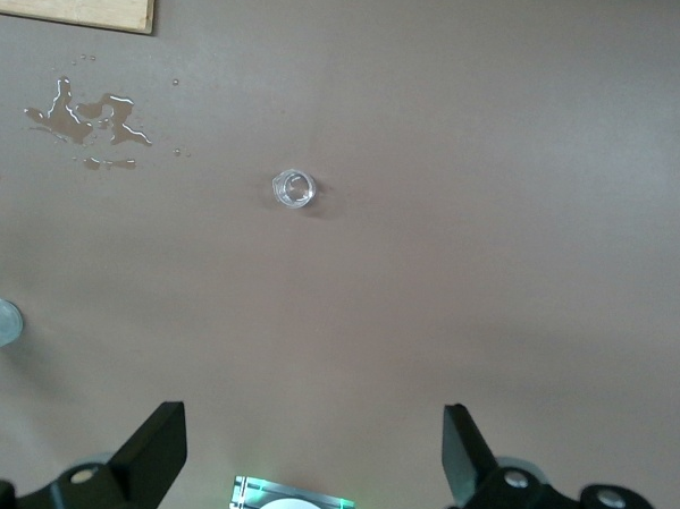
Quick one: depth of the spot at pixel [637, 435], in centimetres? Answer in JSON. -> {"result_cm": 64.1}
Which object lies further away from the lens, the spot at pixel [615, 503] or the spot at pixel [584, 77]? Answer in JSON. -> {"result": "spot at pixel [584, 77]"}
camera to the spot at pixel [69, 416] distance pls
Answer in centimetres. Answer in JSON. -> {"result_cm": 70.7}
Depth reading at the spot at pixel [235, 73], in centimetres? Answer in JSON. -> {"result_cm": 59.2}
Give the depth of the spot at pixel [284, 220] relative to the camera. Answer in centimetres. Answer in JSON. -> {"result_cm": 62.3}
how far away is the spot at pixel [637, 435] from the spot at pixel [235, 73]
Answer in centimetres. Answer in JSON. -> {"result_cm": 78.0}
Distance of the spot at pixel [335, 137] from the lens, in centimetres? Answer in JSON. -> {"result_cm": 59.7}
